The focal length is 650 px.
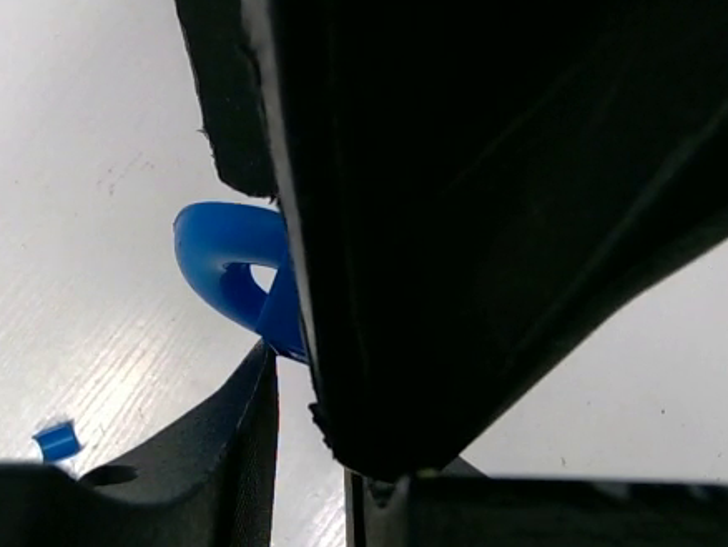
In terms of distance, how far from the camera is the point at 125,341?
1.034 feet

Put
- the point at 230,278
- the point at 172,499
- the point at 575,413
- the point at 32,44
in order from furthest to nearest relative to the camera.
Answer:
the point at 575,413 → the point at 32,44 → the point at 230,278 → the point at 172,499

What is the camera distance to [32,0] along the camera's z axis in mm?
320

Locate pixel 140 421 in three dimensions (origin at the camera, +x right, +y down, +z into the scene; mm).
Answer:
(-110, 72, 313)

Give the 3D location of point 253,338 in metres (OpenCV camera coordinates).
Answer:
(-0.056, 0.033, 0.326)

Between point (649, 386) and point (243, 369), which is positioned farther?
point (649, 386)

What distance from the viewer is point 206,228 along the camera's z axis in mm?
112

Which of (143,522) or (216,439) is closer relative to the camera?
(143,522)

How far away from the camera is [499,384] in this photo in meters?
0.066

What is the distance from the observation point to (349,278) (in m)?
0.057

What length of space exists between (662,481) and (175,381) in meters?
0.265

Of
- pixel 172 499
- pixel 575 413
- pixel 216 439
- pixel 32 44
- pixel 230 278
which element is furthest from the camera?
pixel 575 413

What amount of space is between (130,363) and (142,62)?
15.3cm

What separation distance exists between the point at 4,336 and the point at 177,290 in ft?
0.278

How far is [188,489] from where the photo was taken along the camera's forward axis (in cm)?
6.6

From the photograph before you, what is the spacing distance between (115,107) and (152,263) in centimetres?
8.2

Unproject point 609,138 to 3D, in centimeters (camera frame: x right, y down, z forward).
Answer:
(2.0, -1.1, 5.4)

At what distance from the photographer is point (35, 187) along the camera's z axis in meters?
0.313

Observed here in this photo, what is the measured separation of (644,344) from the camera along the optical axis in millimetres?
366

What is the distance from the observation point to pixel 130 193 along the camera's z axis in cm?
32.1

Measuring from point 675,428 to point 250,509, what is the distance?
0.337 metres

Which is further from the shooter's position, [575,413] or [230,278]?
[575,413]
